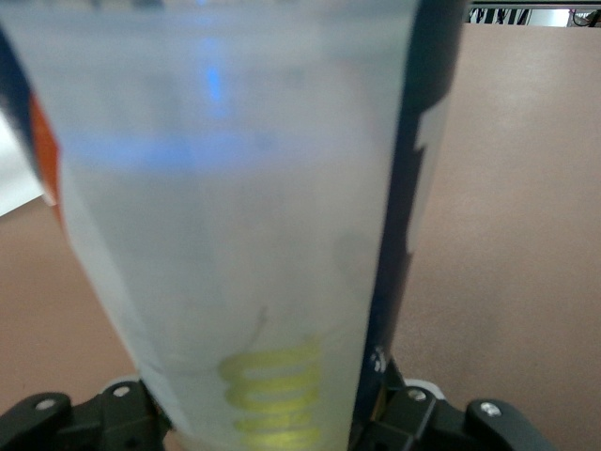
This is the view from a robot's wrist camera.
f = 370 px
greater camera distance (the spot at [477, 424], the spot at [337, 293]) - the spot at [477, 424]
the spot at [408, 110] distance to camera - 0.061 metres
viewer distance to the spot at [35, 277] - 0.317 metres
